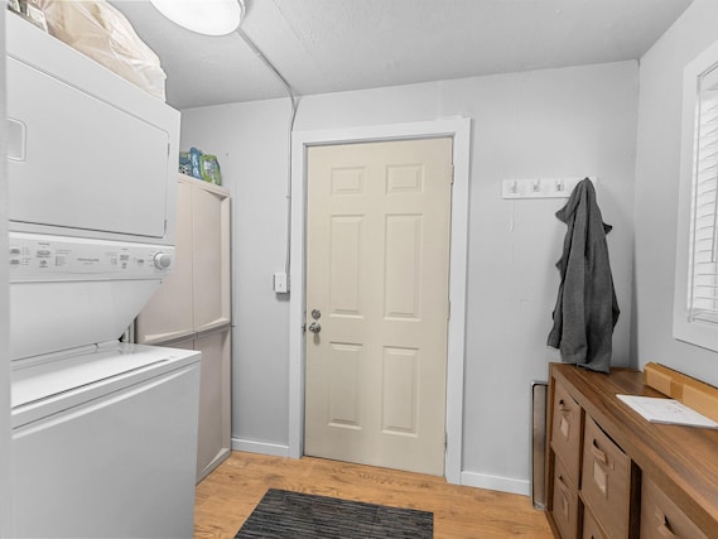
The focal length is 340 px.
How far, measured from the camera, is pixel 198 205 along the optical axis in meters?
1.98

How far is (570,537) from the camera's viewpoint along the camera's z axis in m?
1.34

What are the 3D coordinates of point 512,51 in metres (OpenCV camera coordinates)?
(0.75, -1.07, 1.64)

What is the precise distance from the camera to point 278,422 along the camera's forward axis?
7.44ft

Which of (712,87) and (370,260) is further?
(370,260)

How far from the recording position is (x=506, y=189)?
1.84m

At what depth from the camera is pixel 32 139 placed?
0.91 meters

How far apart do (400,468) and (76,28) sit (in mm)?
2450

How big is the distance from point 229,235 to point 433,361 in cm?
151

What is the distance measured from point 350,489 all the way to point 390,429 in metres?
0.39

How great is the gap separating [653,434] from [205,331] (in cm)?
207

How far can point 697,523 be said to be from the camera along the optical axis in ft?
2.23

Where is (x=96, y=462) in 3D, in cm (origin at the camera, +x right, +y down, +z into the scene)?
(-70, 52, 94)

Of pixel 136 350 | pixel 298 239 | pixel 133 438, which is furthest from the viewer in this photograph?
pixel 298 239

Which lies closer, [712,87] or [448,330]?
[712,87]

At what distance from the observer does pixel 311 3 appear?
54.9 inches

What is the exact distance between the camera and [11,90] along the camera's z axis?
2.81 ft

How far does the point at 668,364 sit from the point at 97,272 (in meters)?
2.17

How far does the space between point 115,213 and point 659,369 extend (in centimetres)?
212

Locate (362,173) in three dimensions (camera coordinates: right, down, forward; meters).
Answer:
(0.03, -0.58, 2.08)

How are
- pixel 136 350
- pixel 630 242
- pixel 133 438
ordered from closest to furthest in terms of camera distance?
pixel 133 438 → pixel 136 350 → pixel 630 242

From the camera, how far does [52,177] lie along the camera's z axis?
3.17 ft

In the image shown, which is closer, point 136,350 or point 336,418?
point 136,350
